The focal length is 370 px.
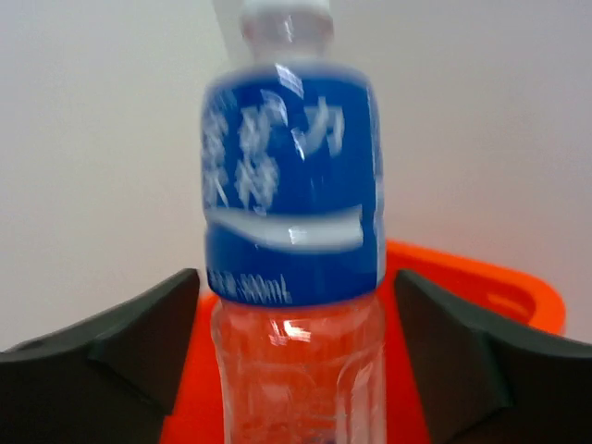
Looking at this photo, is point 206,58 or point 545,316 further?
point 206,58

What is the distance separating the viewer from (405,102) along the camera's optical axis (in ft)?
1.477

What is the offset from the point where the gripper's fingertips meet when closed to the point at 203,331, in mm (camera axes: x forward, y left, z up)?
(244, 104, -92)

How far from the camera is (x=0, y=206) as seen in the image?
0.448 m

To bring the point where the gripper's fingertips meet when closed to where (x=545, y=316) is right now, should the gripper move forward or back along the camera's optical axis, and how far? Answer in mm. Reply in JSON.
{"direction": "forward", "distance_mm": 113}

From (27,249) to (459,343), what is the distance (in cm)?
56.4

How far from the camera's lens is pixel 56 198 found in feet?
1.623

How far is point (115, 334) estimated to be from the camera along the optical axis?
82 millimetres

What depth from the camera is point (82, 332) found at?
0.083 meters

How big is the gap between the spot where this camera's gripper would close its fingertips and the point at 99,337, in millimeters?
81

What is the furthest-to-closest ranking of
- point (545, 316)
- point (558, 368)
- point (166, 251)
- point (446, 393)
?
1. point (166, 251)
2. point (545, 316)
3. point (446, 393)
4. point (558, 368)

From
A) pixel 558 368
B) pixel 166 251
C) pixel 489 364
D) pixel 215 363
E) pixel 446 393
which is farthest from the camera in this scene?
pixel 166 251

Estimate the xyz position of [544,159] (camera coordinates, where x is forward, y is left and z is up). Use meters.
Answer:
(0.368, -0.247, 0.068)

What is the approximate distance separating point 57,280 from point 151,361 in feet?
1.721

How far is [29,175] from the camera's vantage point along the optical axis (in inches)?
18.28

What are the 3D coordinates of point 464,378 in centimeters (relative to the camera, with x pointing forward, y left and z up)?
(8.7, -3.9, -3.7)

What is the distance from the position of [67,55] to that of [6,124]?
118mm

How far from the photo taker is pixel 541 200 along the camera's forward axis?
1.269 feet

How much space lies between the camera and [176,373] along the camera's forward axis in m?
0.121

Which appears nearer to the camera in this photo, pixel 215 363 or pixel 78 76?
pixel 215 363

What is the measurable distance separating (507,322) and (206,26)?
683mm

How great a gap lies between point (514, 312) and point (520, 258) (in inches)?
6.46

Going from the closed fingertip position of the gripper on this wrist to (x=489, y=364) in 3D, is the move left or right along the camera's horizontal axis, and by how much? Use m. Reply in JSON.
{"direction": "right", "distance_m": 0.042}

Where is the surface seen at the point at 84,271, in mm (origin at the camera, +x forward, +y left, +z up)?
(545, 330, -68)

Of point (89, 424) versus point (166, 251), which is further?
point (166, 251)

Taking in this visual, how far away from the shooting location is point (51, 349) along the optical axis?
0.232 feet

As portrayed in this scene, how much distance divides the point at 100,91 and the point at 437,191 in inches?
19.19
